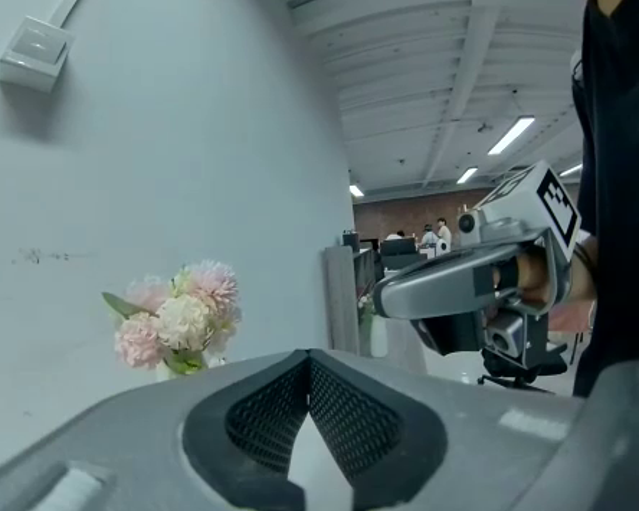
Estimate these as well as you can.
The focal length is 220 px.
Q: How far off is the spot at pixel x=337, y=294 from whoever took this picture in meters? Answer in a sentence.
A: The depth is 1.00 meters.
Q: The spot at pixel x=445, y=209 to the spot at pixel x=413, y=78, how far in meters? Tell me briefly.
A: ~3.40 meters
Q: How far is the spot at pixel x=413, y=78 from me, looking through this camera in meters? Tell me briefly.
A: Depth: 1.63 meters.
Q: which one is more distant the spot at pixel x=409, y=104 or the spot at pixel x=423, y=88
Answer in a sentence.
A: The spot at pixel x=409, y=104 is further away.
Q: which of the spot at pixel x=325, y=285 and the spot at pixel x=360, y=123 does the camera see from farther away
Answer in a sentence.
A: My answer is the spot at pixel x=360, y=123.
Q: Let me know the depth of the spot at pixel x=445, y=209. In meters, please. Tell me briefly.
A: About 4.38 meters from the camera.
